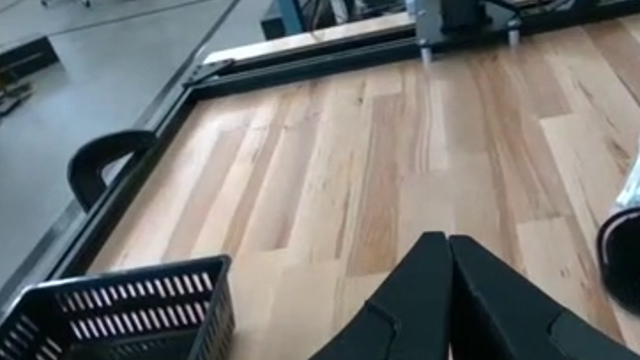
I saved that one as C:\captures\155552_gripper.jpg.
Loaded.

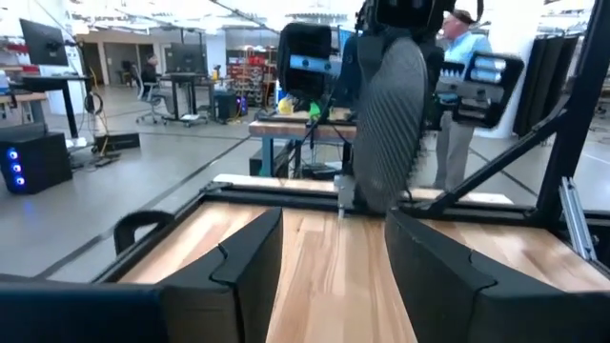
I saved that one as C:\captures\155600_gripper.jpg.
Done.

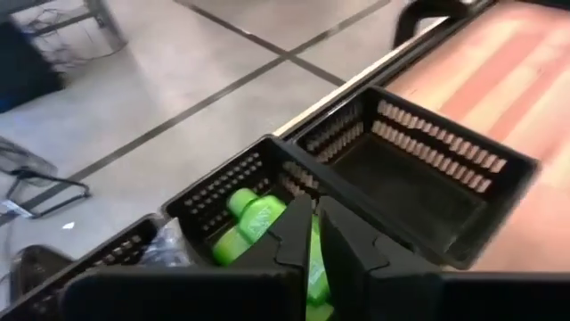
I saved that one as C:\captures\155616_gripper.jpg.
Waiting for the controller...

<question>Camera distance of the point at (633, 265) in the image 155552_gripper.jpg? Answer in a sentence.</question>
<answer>The depth is 13.2 inches.</answer>
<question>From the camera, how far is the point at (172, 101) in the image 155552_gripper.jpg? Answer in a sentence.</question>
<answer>That's 29.9 inches.</answer>
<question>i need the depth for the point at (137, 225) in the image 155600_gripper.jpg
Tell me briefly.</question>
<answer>Looks like 21.2 inches.</answer>
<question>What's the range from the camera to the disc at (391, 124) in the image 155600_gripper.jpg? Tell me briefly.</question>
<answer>Approximately 5.0 inches.</answer>
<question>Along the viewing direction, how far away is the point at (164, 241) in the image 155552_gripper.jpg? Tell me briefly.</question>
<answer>Close to 20.7 inches.</answer>
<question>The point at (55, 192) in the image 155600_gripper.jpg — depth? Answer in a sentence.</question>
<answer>I'd say 112.2 inches.</answer>
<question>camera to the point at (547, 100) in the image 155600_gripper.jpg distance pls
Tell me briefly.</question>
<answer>Approximately 158.1 inches.</answer>
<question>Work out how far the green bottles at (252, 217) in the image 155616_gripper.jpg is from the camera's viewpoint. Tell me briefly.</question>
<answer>Estimated at 8.3 inches.</answer>
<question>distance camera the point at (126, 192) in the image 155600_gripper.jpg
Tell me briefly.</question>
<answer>About 115.0 inches from the camera.</answer>
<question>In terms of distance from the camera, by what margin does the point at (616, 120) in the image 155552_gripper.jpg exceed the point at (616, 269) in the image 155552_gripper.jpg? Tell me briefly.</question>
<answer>Just about 5.3 inches.</answer>
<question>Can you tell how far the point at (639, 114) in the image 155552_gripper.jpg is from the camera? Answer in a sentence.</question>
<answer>The depth is 18.6 inches.</answer>
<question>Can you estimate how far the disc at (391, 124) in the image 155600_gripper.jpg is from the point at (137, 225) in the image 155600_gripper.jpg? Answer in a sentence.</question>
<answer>It comes to 21.3 inches.</answer>
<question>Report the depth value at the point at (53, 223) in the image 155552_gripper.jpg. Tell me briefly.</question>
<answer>About 98.7 inches from the camera.</answer>
